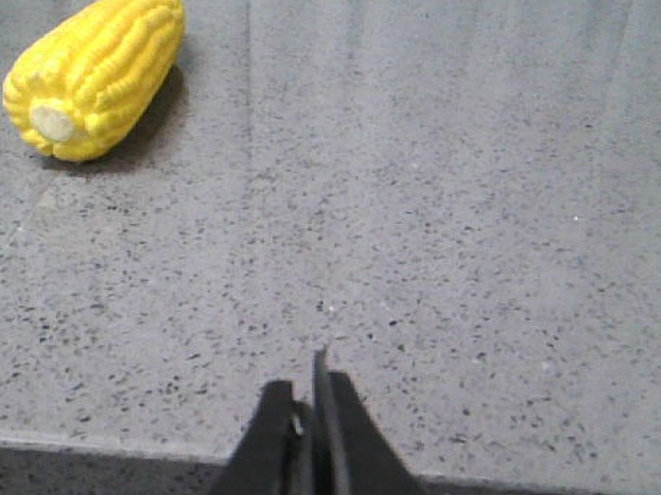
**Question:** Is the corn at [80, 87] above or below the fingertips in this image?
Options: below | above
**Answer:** above

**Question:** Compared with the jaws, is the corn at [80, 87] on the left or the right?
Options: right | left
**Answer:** left

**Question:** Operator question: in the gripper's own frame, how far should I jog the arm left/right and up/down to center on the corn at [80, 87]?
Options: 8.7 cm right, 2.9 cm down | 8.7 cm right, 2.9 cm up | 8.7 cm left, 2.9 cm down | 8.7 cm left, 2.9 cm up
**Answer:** 8.7 cm left, 2.9 cm up

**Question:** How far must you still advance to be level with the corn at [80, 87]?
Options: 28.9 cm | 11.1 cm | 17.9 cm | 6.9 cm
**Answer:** 17.9 cm

